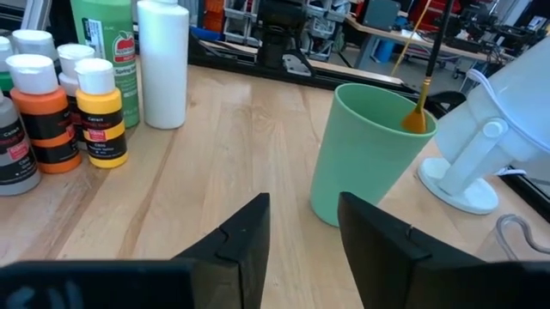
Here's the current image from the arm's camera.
gap fingertips the green cup: 0.121 m.
